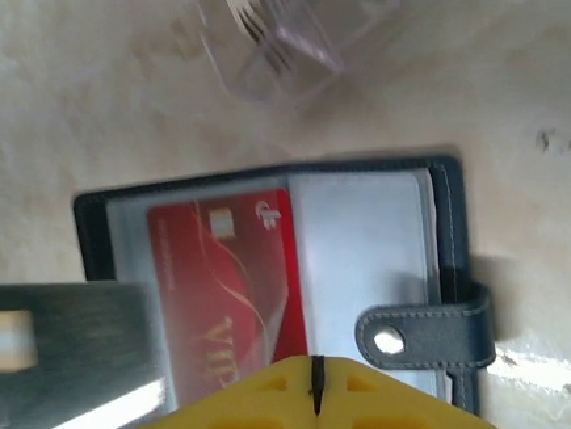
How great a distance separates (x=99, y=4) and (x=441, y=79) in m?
0.216

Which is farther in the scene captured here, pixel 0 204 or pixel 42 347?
pixel 0 204

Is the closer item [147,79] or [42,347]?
[42,347]

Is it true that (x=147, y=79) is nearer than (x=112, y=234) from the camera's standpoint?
No

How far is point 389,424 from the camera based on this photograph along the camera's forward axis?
2.83 inches

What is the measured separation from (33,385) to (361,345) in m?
0.099

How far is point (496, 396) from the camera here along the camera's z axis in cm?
16.7

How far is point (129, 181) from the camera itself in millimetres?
302

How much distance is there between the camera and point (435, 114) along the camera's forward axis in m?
0.162

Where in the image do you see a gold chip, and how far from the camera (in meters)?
[0,343], 0.099 meters

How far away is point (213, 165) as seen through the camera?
246 millimetres

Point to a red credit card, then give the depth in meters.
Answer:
[231,277], 0.205 meters

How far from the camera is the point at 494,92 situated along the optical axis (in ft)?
0.484

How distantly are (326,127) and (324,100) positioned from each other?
0.034ft

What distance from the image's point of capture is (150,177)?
286 mm

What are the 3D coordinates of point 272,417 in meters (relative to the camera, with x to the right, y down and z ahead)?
(-0.002, 0.028, 0.072)

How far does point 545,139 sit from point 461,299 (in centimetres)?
5.5

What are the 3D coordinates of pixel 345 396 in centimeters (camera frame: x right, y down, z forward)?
(0.9, 2.6, 7.6)

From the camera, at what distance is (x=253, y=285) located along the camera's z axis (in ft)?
0.680
